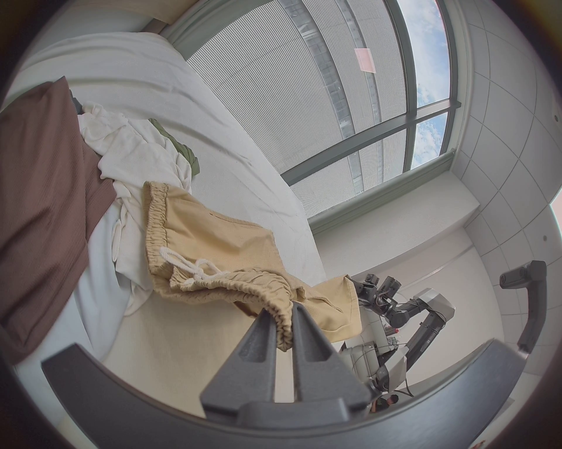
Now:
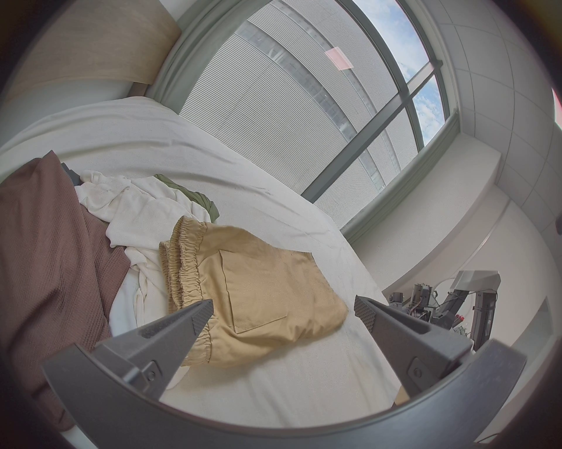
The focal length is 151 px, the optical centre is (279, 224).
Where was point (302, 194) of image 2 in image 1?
[282, 174]
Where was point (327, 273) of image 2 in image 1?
[283, 251]
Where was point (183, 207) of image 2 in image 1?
[170, 156]
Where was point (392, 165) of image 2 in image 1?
[376, 175]
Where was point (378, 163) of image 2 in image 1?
[364, 168]
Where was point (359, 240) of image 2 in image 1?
[323, 232]
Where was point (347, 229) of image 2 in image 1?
[314, 219]
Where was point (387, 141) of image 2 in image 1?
[380, 152]
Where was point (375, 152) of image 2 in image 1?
[365, 157]
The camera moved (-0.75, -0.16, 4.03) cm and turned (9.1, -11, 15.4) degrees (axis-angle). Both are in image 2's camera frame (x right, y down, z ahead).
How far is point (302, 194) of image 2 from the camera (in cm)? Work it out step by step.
In image 1: (282, 174)
Lens distortion: small
Without the rotation = (282, 174) rotated by (-9.1, 11, -15.4) degrees = (300, 196)
Shift in x = 300 - 302 = -2 px, too small to triangulate
Estimated depth ≈ 156.2 cm
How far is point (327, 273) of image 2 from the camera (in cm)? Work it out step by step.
In image 1: (283, 251)
Lens distortion: small
Without the rotation = (283, 251) rotated by (-9.1, 11, -15.4) degrees = (324, 271)
Shift in x = 324 - 327 = -3 px, too small to triangulate
Estimated depth ≈ 56.1 cm
